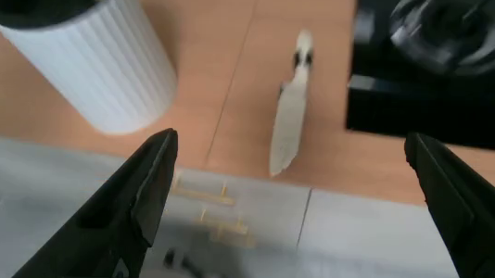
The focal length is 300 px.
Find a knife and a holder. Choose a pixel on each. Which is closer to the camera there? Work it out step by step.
Knife: at (289, 119), depth ≈ 46.2 cm
Holder: at (82, 55), depth ≈ 31.6 cm
Depths: 31.6 < 46.2
Closer: holder
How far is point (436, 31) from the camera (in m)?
0.535
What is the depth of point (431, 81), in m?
0.500
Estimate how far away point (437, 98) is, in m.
0.486
